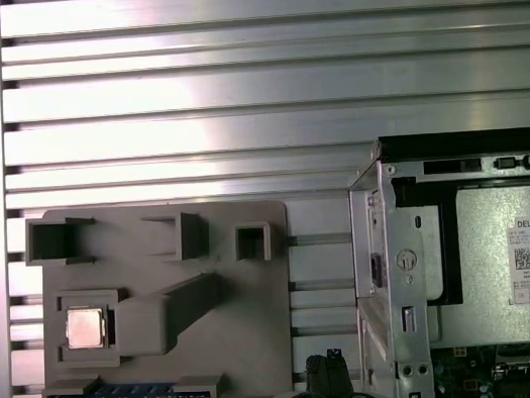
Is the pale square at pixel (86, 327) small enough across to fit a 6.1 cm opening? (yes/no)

Yes.

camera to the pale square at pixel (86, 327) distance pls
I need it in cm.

33.7 cm.

